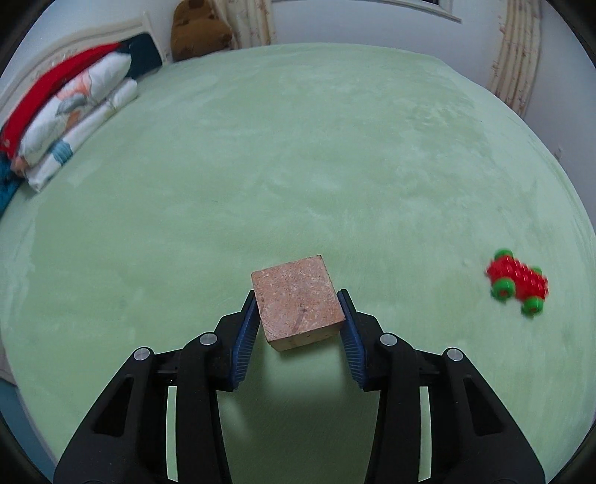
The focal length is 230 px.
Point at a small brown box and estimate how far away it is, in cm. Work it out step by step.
Pixel: (301, 311)
Opposite edges: (259, 313), (335, 293)
Size in pixels = sqrt((335 - 259)**2 + (313 - 293)**2) = 79 px
Actual size ~ 3.5 cm
Distance from the camera = focal length * actual size / size in pixels = 230 * 3.5 / 79 = 10.2 cm
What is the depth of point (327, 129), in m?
0.26
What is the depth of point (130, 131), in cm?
39.8
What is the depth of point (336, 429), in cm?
9.2
